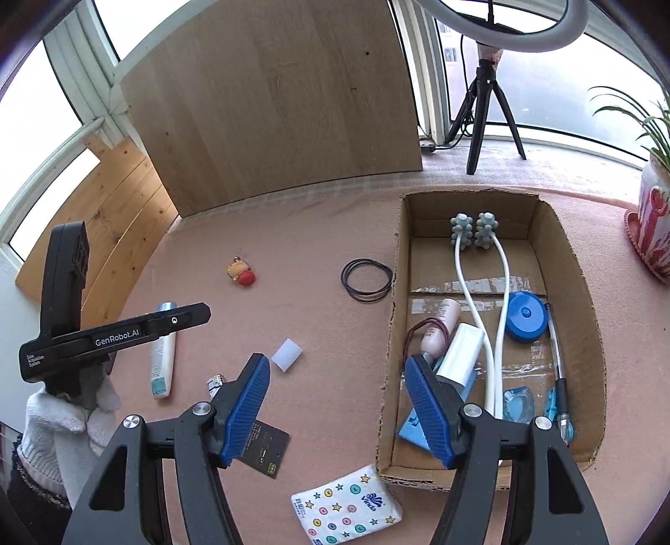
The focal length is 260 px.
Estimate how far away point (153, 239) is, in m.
0.498
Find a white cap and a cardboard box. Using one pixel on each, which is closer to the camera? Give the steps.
White cap: pixel (289, 351), depth ≈ 25.0 cm
Cardboard box: pixel (545, 267), depth ≈ 20.7 cm
Compare the depths: 20.7 < 25.0
Closer: cardboard box
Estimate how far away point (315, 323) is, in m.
0.271
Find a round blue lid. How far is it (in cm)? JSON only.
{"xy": [526, 313], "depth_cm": 19.1}
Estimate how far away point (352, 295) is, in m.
0.275
